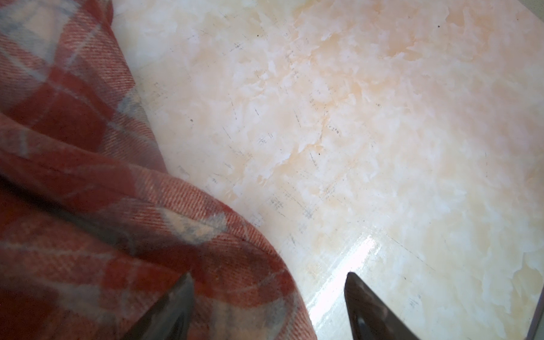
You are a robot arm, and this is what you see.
**Question:** Less than 20 centimetres from the camera: is that where the surface at (448, 25) is?
A. Yes
B. No
**Answer:** B.

**Question:** Tell me the distance between the camera and the surface at (281, 18).
A. 36.7 centimetres
B. 22.6 centimetres
**Answer:** B.

**Question:** 4.2 centimetres — is the plaid skirt at (93, 209) closer than that to the camera?
A. Yes
B. No
**Answer:** B.

**Question:** If you measured from the camera, would the surface at (247, 330) or the surface at (130, 55) be closer?
A. the surface at (247, 330)
B. the surface at (130, 55)
**Answer:** A.

